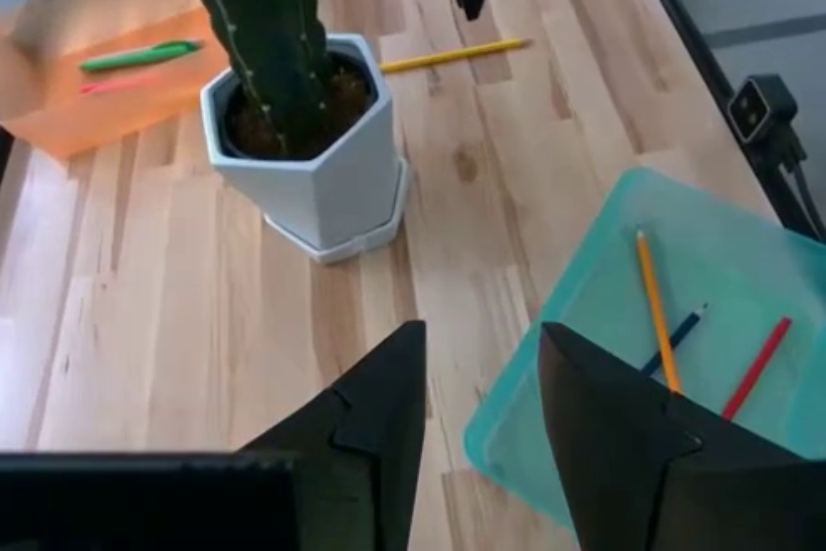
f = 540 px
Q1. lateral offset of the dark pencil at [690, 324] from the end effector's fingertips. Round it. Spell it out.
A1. Seven inches right.

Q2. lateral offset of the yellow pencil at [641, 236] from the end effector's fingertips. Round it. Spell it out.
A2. Six inches right.

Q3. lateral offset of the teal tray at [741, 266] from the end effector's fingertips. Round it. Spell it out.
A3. Nine inches right.

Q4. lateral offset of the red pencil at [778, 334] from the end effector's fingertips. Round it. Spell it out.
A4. Ten inches right.

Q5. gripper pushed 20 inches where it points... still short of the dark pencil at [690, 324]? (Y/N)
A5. N.

